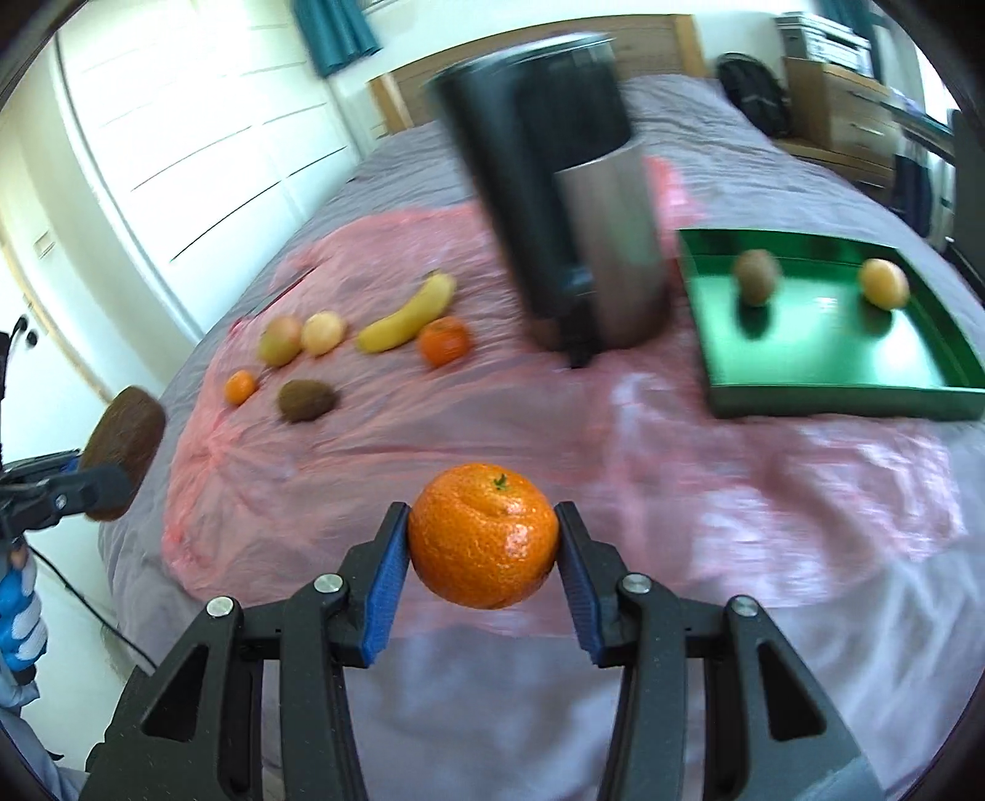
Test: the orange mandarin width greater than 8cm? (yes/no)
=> No.
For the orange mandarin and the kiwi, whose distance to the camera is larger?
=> The kiwi.
